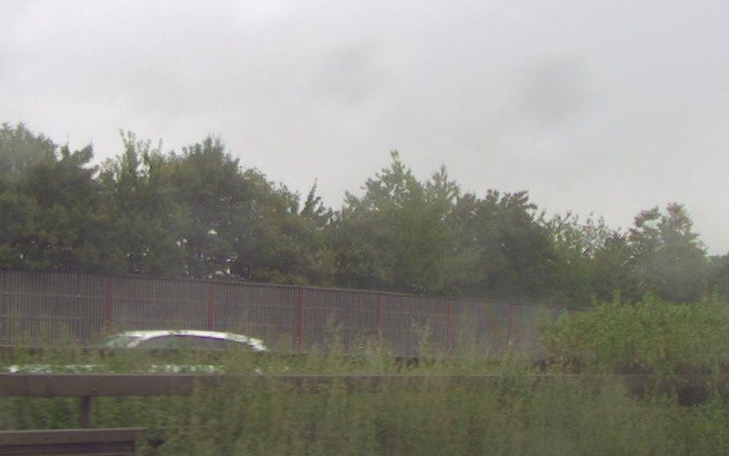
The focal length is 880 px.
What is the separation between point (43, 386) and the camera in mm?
6927

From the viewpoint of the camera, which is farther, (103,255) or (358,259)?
(358,259)

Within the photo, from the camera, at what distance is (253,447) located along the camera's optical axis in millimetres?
7091

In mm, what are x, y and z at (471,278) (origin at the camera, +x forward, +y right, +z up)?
(43177, 4914, -2384)

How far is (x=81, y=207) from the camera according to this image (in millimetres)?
27654

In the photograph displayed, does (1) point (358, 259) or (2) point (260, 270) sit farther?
(1) point (358, 259)

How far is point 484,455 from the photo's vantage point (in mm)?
8657

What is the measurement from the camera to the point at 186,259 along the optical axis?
1266 inches

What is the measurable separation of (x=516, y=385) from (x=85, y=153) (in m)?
22.3

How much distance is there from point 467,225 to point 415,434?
34410 millimetres

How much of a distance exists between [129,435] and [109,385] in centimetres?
48

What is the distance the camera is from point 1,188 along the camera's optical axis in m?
26.2

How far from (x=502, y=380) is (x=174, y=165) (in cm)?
2633

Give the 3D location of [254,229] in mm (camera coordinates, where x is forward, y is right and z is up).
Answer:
(34006, -4225, -41)

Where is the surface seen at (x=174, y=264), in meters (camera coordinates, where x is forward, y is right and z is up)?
(30.58, -6.70, -1.16)

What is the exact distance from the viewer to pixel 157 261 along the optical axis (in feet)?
100

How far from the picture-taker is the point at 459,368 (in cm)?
981

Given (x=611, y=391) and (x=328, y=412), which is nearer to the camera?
(x=328, y=412)

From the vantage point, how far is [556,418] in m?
10.2

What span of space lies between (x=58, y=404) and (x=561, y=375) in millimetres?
6021

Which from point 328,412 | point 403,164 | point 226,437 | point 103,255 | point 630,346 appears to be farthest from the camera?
point 403,164

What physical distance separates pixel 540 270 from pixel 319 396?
35.9m

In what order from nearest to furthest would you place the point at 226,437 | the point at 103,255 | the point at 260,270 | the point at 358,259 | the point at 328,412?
the point at 226,437
the point at 328,412
the point at 103,255
the point at 260,270
the point at 358,259
